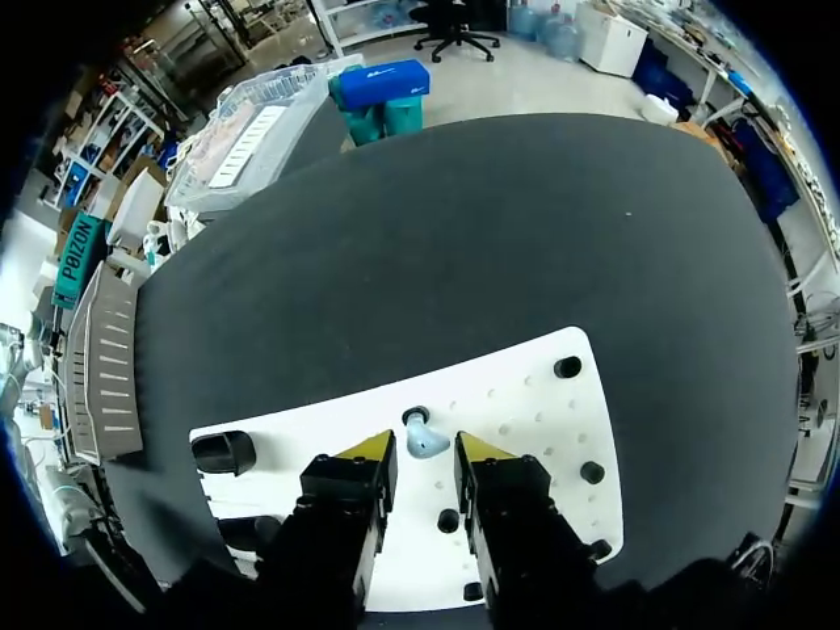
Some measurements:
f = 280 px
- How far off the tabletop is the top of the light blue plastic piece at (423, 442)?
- ~4.7 centimeters
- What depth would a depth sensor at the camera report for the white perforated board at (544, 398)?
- ~13.1 centimeters
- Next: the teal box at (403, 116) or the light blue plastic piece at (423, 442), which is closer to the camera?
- the light blue plastic piece
